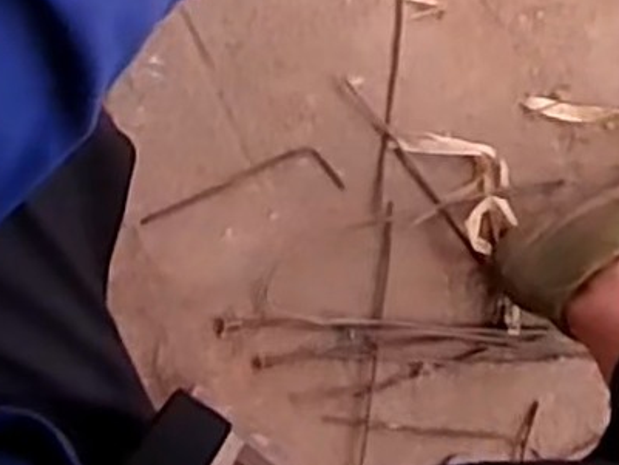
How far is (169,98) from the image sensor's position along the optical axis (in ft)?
2.785

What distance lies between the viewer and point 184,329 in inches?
34.30

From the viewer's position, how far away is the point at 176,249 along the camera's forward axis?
0.866 m

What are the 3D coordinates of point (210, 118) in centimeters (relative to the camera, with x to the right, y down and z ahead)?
(-8.2, -9.4, 85.3)

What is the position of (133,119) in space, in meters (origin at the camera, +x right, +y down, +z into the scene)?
(-0.145, -0.093, 0.850)

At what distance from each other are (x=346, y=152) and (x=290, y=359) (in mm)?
181

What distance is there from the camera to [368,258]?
0.872 m

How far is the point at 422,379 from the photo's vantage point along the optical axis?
0.889 m

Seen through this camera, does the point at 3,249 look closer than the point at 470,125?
Yes

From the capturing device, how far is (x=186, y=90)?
84.9 centimetres

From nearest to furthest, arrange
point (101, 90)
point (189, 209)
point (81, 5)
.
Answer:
point (81, 5) < point (101, 90) < point (189, 209)

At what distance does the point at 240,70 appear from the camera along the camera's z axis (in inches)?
33.56

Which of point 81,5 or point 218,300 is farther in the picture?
point 218,300

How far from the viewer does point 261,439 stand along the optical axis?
0.865 metres

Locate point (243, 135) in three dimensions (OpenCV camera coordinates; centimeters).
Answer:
(-5.5, -8.0, 85.8)

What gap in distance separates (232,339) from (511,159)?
0.904 feet

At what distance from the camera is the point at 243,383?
0.877 m

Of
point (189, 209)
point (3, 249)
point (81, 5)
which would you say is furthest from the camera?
point (189, 209)

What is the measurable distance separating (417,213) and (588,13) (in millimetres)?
217

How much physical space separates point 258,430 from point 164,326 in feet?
0.389

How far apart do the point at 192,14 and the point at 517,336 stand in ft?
1.248

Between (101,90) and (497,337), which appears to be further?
(497,337)

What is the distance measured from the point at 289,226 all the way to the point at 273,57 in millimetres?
140
